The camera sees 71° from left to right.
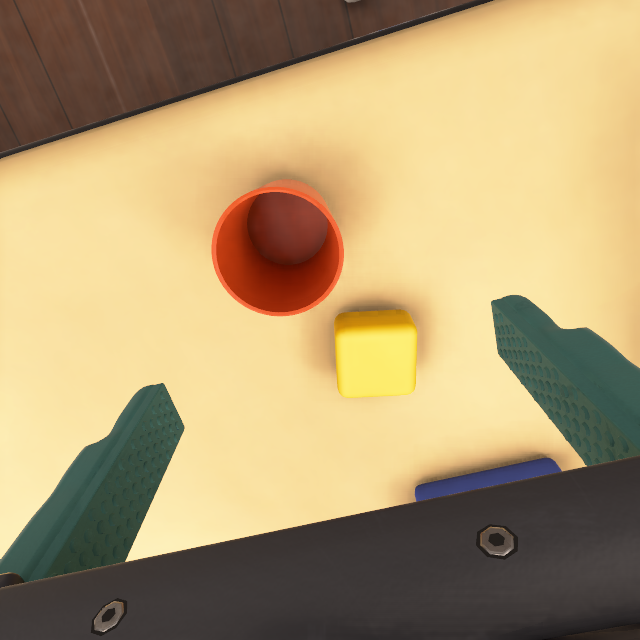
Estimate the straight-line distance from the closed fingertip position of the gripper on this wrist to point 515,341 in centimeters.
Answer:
5.9

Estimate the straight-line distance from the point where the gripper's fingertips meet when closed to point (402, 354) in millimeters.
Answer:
182

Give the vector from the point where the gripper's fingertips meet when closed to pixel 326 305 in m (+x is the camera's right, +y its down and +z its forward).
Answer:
(0.002, -0.028, 0.201)

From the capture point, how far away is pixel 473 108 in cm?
29.8

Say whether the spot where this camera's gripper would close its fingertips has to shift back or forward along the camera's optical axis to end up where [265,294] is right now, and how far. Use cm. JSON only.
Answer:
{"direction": "forward", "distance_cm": 12.4}

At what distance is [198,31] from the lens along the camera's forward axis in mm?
937

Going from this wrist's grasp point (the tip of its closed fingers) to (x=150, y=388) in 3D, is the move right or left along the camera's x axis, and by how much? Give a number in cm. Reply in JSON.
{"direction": "left", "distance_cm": 6.0}

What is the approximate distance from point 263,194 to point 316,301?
0.10m

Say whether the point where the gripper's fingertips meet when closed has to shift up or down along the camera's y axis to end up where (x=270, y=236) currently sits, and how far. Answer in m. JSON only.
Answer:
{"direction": "up", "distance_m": 0.076}

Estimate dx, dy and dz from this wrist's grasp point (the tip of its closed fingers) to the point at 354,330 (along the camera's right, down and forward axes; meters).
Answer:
(0.022, -0.009, 0.168)

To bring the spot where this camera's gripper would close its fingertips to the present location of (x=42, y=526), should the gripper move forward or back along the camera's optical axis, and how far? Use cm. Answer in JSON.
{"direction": "back", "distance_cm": 5.3}

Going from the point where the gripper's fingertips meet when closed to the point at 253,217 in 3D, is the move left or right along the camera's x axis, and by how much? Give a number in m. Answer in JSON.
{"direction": "left", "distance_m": 0.050}

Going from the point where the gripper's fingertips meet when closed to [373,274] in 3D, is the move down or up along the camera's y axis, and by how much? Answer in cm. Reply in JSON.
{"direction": "up", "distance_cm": 5.1}

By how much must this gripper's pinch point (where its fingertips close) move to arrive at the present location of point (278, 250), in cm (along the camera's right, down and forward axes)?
(-3.3, -6.7, 17.4)

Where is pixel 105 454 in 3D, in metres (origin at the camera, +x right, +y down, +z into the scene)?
(-0.057, 0.036, 0.119)

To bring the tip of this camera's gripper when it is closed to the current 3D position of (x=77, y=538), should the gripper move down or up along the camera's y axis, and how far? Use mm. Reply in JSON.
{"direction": "down", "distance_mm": 31}

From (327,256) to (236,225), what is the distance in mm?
61

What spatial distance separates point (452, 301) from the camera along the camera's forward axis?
35.1 centimetres

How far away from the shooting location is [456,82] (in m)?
0.29

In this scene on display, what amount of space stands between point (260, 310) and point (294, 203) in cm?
9.6
